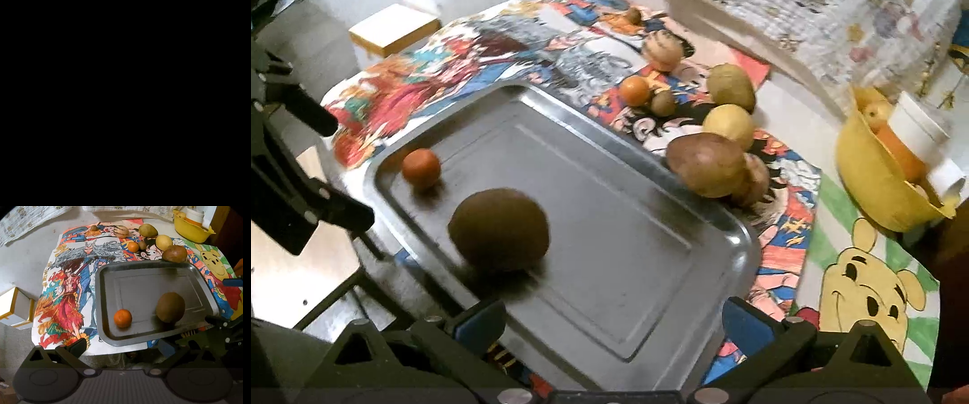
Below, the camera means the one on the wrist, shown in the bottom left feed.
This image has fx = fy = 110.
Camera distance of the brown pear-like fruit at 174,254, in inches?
Depth: 9.7 in.
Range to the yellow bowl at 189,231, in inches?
That's 12.3 in.
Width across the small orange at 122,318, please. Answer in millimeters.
Maybe 34 mm.
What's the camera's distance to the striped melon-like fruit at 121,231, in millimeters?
It's about 310 mm away.
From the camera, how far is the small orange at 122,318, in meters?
Maybe 0.198 m.
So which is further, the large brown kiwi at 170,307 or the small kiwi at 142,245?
It would be the small kiwi.
